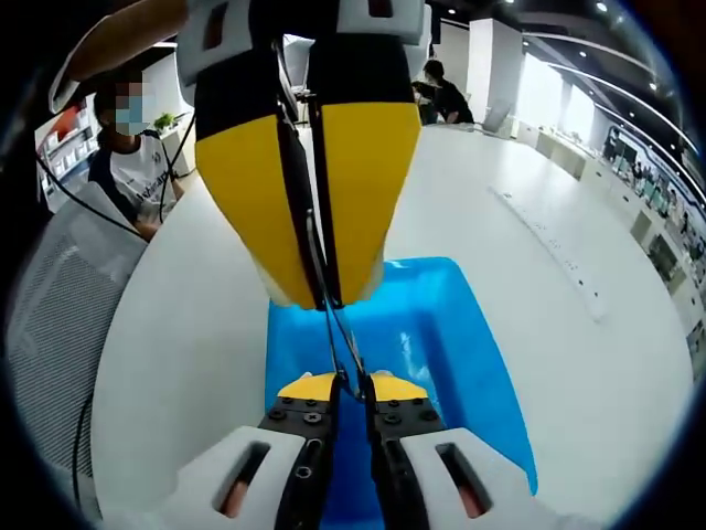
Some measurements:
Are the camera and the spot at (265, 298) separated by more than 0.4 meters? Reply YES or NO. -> NO.
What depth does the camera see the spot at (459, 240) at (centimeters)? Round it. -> 25 centimeters.
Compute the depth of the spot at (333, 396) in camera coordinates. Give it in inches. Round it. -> 3 inches.
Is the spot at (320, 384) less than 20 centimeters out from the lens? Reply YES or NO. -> YES.
